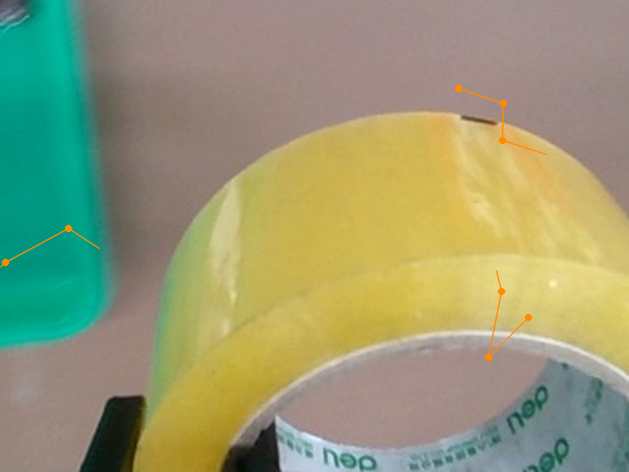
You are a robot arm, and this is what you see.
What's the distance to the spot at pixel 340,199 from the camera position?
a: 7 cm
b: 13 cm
b
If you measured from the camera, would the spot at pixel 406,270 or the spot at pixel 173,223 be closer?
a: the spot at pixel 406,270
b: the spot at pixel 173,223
a
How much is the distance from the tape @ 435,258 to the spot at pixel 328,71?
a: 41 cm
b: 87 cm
a
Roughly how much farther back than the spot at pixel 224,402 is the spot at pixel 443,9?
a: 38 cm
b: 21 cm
a
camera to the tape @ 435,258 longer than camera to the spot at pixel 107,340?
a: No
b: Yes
a
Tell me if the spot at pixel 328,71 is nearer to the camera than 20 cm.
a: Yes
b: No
b
